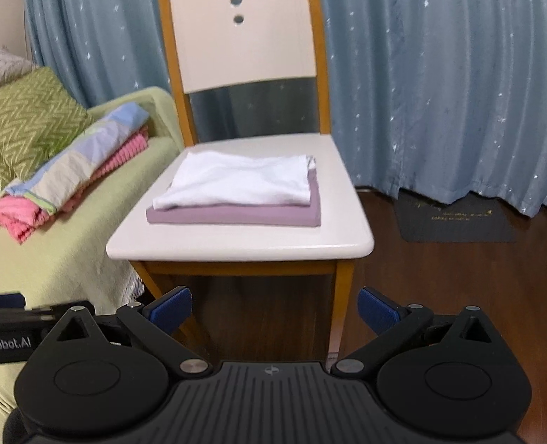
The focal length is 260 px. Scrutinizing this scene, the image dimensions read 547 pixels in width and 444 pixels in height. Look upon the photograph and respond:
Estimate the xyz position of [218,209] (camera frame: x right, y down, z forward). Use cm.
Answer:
(-7.5, -1.7, 35.1)

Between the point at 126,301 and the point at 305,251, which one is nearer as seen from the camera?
the point at 305,251

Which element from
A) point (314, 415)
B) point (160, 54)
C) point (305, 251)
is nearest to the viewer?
point (314, 415)

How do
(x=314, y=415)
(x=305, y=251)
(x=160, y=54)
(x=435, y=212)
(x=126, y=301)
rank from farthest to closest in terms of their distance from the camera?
(x=435, y=212), (x=160, y=54), (x=126, y=301), (x=305, y=251), (x=314, y=415)

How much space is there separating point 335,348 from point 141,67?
1.107 metres

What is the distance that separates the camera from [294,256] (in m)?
0.312

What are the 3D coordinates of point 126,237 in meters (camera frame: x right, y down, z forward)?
(-0.233, 0.023, 0.365)

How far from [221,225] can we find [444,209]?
1.003m

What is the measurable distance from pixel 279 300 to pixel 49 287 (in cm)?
63.5

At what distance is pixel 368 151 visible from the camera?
0.931m

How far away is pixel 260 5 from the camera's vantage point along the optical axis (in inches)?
16.85

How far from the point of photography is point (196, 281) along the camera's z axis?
0.854 meters

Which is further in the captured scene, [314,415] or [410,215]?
[410,215]

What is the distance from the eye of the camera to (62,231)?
1.425 ft

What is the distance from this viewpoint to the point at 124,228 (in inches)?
15.16

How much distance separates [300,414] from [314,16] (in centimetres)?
60.3

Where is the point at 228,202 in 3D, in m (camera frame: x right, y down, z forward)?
(-0.061, -0.027, 0.349)

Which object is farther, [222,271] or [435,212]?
[435,212]

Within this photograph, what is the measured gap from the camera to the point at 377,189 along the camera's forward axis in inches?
41.69

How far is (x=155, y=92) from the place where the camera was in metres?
0.695

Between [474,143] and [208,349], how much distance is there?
3.758 ft

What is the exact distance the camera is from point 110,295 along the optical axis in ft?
1.688

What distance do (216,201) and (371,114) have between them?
0.717m
